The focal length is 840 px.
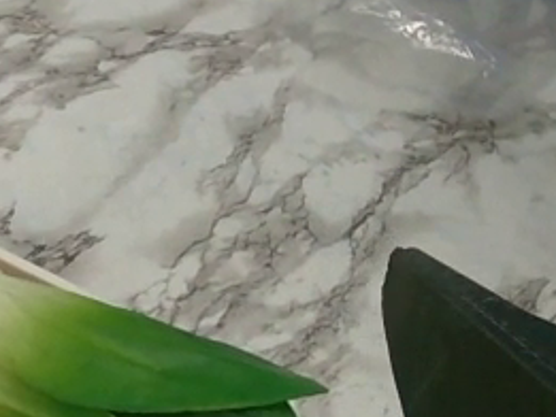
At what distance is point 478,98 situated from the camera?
0.674 metres

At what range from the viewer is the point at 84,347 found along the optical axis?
329 mm

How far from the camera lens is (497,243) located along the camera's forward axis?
60.4cm

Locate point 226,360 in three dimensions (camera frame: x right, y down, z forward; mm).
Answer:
(-22, 61, 342)

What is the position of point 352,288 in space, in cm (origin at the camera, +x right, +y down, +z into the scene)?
(4.6, 5.0, 54.5)

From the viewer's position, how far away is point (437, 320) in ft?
0.406

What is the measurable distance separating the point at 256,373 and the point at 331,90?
12.97 inches

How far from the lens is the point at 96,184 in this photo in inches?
20.55

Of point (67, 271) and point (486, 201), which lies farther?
point (486, 201)

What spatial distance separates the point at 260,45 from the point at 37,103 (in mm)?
181

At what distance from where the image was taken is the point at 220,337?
49.7 centimetres

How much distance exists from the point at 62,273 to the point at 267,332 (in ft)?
0.418

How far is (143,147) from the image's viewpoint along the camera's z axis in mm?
549

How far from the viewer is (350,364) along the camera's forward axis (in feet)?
1.694

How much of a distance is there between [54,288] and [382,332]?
9.70 inches

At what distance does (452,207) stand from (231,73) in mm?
184

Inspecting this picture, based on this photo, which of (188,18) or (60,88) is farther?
(188,18)

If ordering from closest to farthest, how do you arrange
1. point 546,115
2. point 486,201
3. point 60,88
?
1. point 60,88
2. point 486,201
3. point 546,115

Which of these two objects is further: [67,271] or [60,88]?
[60,88]

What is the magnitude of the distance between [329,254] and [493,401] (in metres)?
0.448

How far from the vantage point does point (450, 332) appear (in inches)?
4.67

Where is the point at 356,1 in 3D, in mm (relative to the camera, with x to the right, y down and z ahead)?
(63, -171, 692)

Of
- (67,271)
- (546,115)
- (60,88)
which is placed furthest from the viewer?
(546,115)
